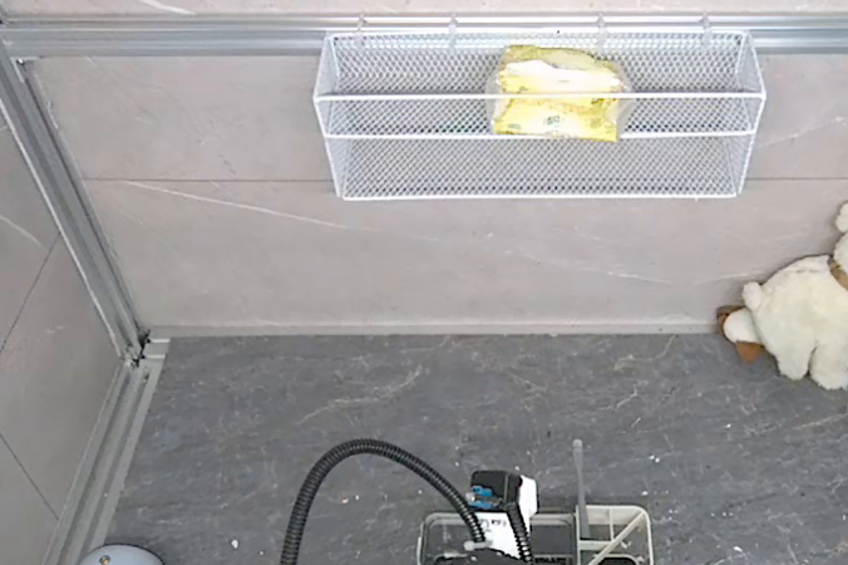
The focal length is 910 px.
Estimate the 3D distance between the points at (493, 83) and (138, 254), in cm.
54.7
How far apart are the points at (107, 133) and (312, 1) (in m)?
0.306
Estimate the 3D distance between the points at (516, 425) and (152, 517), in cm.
44.0
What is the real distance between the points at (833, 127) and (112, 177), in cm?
84.5
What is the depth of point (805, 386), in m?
1.165
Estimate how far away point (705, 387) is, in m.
1.173
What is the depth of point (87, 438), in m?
1.188
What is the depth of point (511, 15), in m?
0.931
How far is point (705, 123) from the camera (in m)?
0.907
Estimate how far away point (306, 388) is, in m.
1.178
